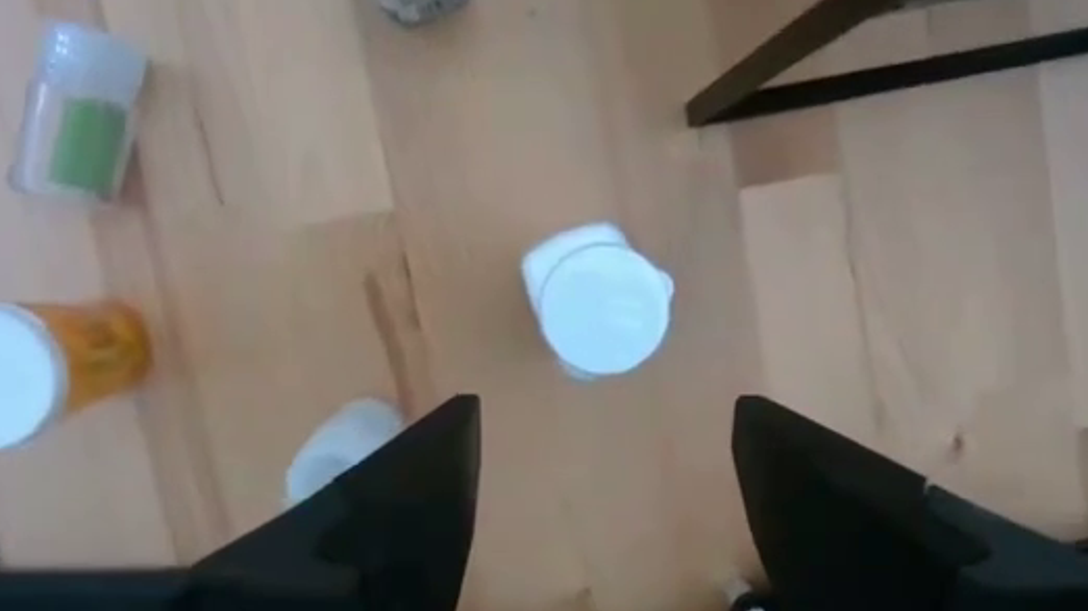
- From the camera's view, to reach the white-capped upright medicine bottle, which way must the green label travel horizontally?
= right
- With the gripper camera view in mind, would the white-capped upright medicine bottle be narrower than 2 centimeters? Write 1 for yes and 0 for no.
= 0
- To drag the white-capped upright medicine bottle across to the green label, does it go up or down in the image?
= up
